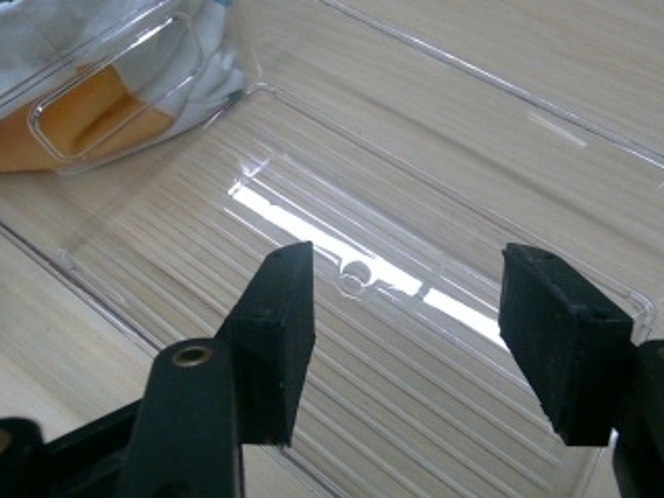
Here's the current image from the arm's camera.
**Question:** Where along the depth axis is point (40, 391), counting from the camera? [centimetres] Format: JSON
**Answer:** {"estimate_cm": 20.2}

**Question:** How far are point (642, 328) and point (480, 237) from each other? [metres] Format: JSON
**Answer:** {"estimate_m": 0.087}

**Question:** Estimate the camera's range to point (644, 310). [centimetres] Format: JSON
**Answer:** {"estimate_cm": 20.6}

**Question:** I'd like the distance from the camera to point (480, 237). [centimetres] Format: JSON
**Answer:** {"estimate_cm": 22.8}

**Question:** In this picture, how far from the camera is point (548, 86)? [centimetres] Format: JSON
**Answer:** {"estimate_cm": 27.8}

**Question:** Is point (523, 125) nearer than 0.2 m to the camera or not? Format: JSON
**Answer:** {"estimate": false}

